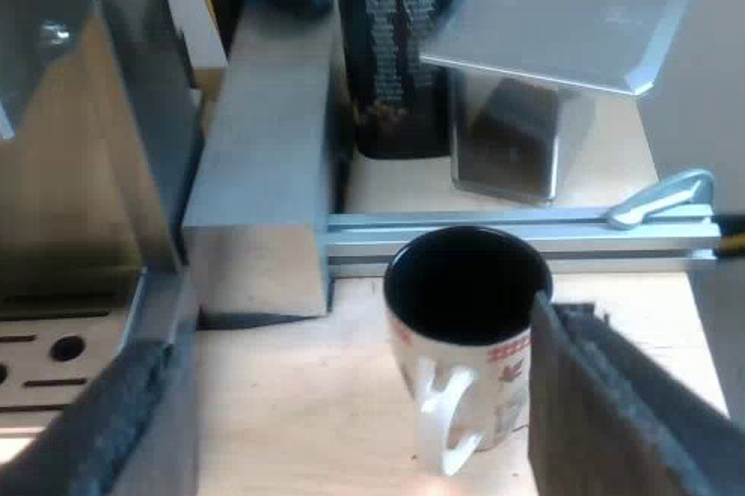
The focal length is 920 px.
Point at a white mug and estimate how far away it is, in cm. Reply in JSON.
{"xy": [478, 355], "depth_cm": 41.5}
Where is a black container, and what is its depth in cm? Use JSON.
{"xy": [395, 21], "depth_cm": 61.7}
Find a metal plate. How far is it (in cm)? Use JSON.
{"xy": [563, 15], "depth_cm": 58.4}
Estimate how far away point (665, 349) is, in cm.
53.5
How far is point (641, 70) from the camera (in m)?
0.53
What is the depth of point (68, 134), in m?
0.48
